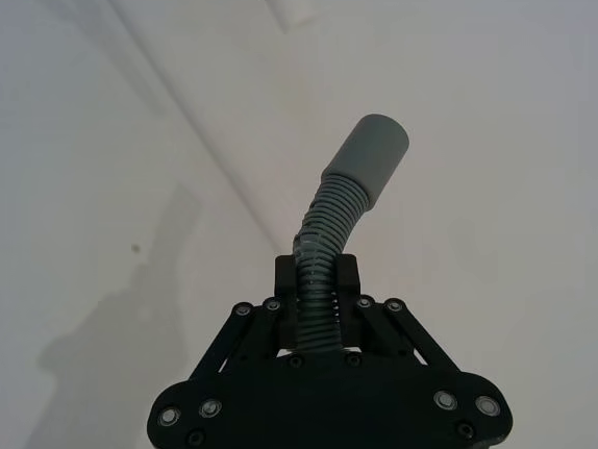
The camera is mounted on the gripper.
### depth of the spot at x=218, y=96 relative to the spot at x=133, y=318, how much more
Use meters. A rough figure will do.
0.17 metres

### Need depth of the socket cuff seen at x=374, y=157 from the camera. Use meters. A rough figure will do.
0.18 metres

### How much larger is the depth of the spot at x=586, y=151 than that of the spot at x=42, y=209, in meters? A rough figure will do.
0.12 metres

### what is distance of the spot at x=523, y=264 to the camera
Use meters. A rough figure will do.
0.37 metres

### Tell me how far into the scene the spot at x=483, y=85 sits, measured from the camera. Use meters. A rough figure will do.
0.35 metres

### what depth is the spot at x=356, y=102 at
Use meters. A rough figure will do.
0.39 metres

